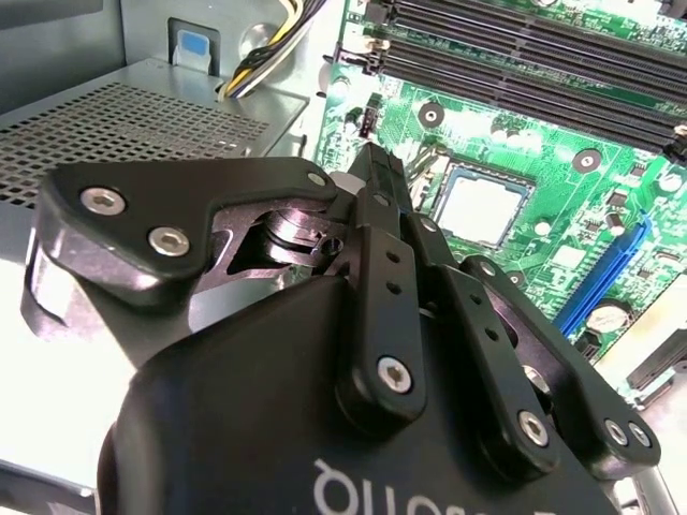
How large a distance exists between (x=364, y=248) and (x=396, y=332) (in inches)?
1.03

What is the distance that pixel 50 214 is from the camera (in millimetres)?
71

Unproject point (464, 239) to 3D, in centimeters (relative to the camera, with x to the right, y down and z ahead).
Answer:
(6.6, -0.9, 22.8)

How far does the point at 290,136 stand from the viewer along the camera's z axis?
222mm

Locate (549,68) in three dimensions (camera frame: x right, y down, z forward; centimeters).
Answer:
(8.6, -7.7, 17.3)

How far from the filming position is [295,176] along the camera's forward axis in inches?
4.61

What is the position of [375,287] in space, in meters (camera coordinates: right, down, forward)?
(0.007, 0.006, 0.089)

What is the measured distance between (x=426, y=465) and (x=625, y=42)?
0.587 feet

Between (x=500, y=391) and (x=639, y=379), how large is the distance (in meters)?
0.240

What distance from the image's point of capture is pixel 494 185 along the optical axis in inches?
8.10

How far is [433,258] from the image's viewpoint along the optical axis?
122mm

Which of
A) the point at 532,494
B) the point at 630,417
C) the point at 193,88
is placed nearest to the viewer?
the point at 532,494

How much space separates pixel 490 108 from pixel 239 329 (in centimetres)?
16.5

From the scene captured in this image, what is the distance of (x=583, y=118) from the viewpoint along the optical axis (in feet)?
0.594

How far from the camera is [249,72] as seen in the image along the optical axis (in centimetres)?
18.5

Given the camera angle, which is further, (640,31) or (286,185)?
(640,31)

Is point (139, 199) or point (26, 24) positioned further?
point (26, 24)

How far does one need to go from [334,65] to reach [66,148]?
0.114 metres

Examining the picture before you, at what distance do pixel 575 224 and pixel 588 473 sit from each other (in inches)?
6.47

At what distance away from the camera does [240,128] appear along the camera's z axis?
174 millimetres

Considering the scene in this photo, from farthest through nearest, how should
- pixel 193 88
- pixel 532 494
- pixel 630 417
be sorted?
1. pixel 193 88
2. pixel 630 417
3. pixel 532 494

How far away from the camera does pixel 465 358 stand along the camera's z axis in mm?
88
